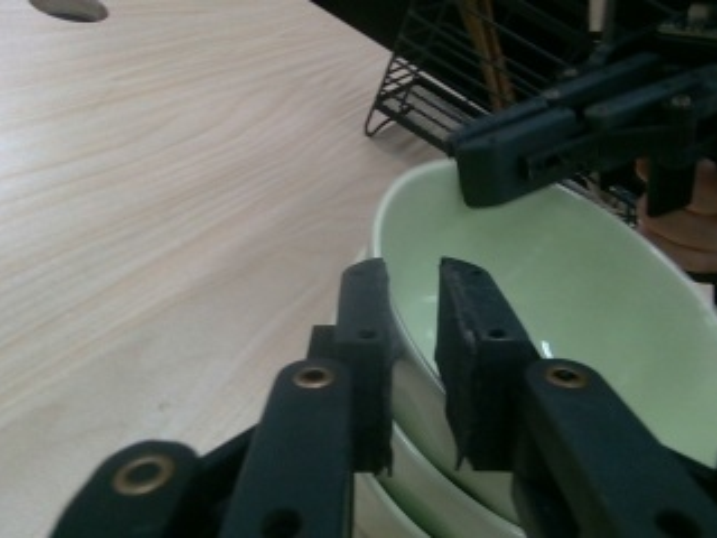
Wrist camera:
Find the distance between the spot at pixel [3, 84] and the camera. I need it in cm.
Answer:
27.4
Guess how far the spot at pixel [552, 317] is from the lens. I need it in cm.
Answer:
19.9
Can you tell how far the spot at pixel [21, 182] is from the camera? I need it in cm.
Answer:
23.3
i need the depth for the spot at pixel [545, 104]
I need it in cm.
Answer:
16.9
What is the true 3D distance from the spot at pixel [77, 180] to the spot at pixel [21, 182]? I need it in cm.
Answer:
2.3
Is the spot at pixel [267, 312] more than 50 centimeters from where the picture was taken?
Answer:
No
